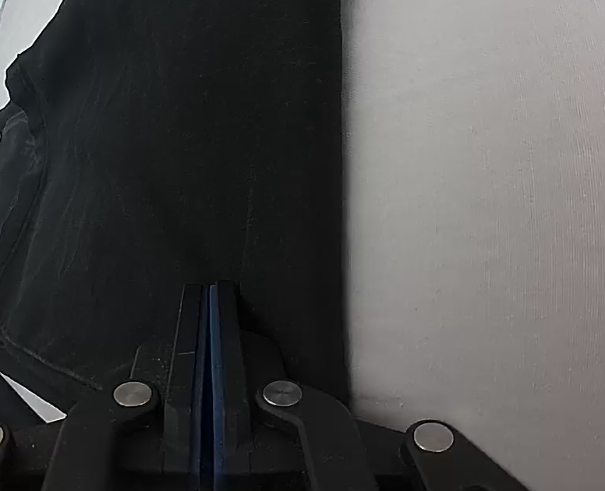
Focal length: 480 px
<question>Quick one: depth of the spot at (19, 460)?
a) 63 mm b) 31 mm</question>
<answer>a</answer>
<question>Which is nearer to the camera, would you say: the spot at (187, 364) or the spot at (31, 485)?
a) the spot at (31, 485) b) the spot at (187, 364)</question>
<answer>a</answer>
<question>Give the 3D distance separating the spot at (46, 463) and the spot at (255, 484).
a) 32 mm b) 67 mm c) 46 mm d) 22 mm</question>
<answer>a</answer>
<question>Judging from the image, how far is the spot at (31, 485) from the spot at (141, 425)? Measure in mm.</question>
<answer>21 mm.</answer>
